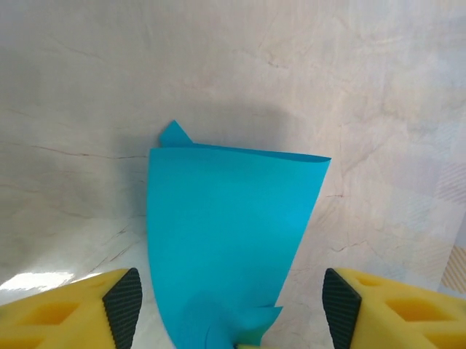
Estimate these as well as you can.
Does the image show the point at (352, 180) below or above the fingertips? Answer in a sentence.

In the image, the point at (352, 180) is above the fingertips.

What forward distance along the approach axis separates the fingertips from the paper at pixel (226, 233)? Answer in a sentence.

The fingertips would draw level with the paper at pixel (226, 233) after a forward move of 5.2cm.

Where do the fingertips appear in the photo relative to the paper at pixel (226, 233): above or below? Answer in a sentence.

The fingertips appear below the paper at pixel (226, 233) in the photo.

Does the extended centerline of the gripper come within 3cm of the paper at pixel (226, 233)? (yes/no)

Yes

